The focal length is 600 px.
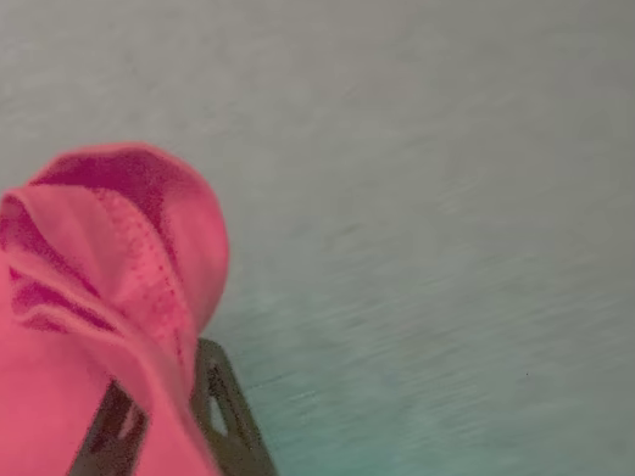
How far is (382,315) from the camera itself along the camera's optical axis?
161mm

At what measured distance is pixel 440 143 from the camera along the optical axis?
204mm

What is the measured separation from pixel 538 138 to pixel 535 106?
1.5cm

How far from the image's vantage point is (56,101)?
0.631ft

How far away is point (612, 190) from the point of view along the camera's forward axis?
0.202m

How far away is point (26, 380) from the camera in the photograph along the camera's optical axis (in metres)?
0.120

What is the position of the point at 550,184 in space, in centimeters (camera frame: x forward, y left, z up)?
(19.9, -6.6, 1.5)

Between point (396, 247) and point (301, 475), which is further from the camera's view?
point (396, 247)

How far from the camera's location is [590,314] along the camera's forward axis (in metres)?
0.172

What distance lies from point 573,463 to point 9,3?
9.65 inches

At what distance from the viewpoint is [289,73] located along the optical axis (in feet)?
0.709

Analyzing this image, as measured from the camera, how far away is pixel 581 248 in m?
0.186

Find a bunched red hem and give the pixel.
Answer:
(117, 239)

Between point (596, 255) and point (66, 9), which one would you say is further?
point (66, 9)

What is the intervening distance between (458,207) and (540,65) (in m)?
0.079

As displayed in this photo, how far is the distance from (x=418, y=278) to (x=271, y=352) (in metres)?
0.046

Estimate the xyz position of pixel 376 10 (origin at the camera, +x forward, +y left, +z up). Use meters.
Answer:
(0.249, -0.020, 0.085)

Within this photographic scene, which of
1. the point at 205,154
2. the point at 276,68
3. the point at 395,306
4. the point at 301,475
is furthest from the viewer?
the point at 276,68
